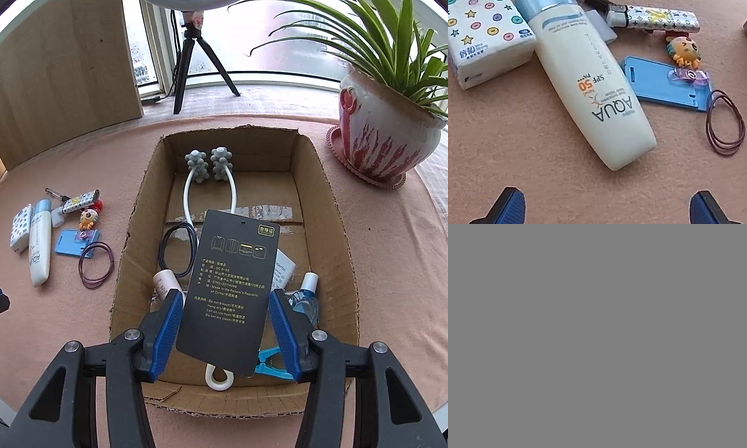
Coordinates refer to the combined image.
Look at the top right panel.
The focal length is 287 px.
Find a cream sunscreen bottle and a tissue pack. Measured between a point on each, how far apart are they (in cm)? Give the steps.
Cream sunscreen bottle: at (588, 76), depth ≈ 17.2 cm
Tissue pack: at (479, 33), depth ≈ 15.6 cm
Difference in the image plane ≈ 7.0 cm
Depth difference = 17.2 - 15.6 = 1.6 cm
Straight-line distance = sqrt(difference in the image plane^2 + depth difference^2) = sqrt(7.0^2 + 1.6^2) = 7.2 cm
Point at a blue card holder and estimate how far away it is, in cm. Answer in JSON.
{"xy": [663, 83], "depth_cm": 21.9}
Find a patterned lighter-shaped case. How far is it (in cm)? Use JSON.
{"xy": [655, 17], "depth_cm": 22.4}
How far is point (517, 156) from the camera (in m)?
0.16
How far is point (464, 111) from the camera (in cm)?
16.2
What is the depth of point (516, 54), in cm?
17.1
